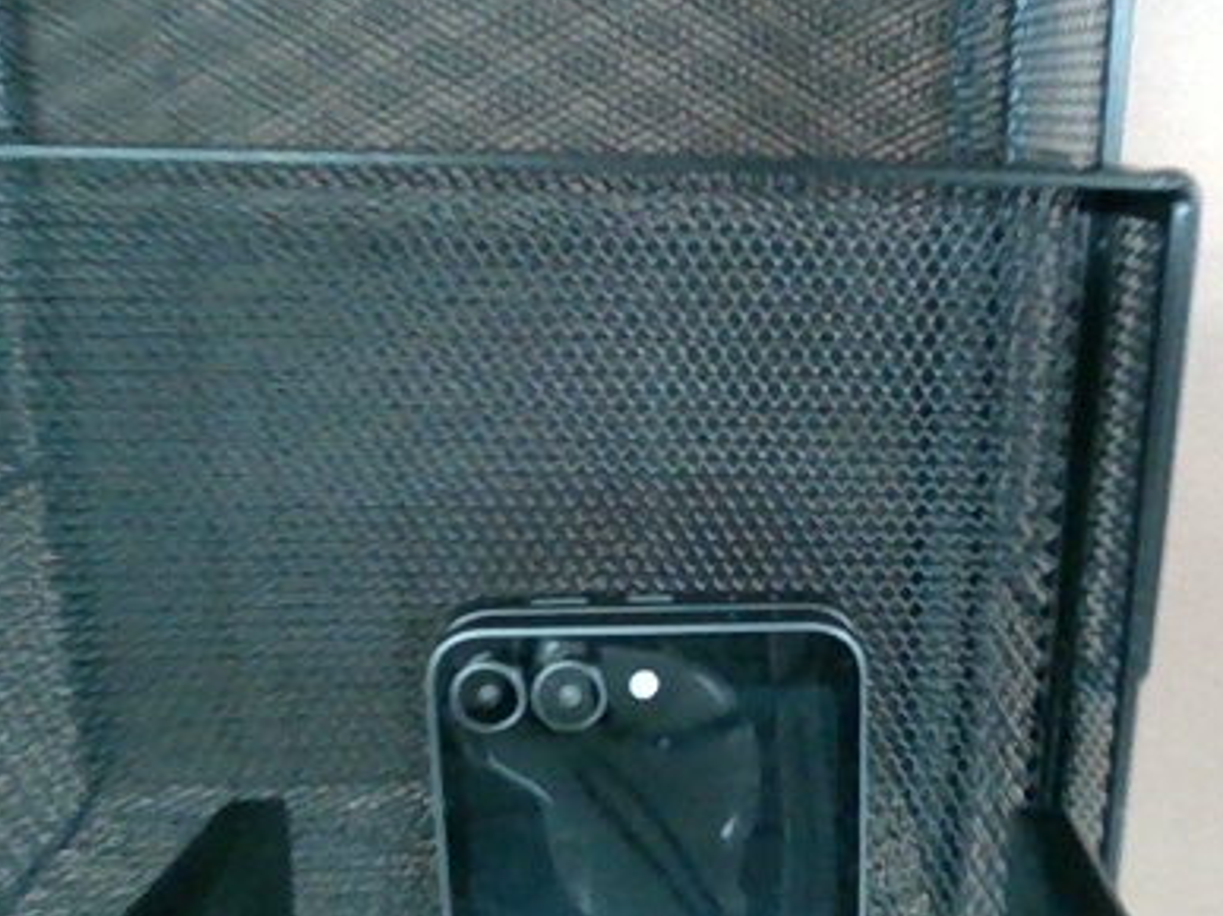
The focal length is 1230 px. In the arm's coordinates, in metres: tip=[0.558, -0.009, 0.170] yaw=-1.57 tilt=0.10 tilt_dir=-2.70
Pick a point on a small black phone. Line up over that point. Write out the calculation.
Small black phone: pixel (646, 759)
Where the gripper would land: (662, 729)
Error right in the picture ≈ -0.002 m
Error up in the picture ≈ -0.005 m
Picture right, in the arm's axes = (cos(yaw), sin(yaw)) = (cos(-1.57), sin(-1.57)) = (0.001, -1.000)
Picture up, in the arm's axes = (-sin(yaw), cos(yaw)) = (1.000, 0.001)
Move = error right * picture right + error up * picture up = -0.002 * (0.001, -1.000) + (-0.005) * (1.000, 0.001) = (-0.005, 0.002) m
New position = tip + move = (0.558, -0.009) + (-0.005, 0.002) = (0.553, -0.007) m
Distance to move = sqrt((-0.005)^2 + 0.002^2) = 0.005 m
Lined up before the move (within 0.02 m)? 0.005 < 0.02, so yes
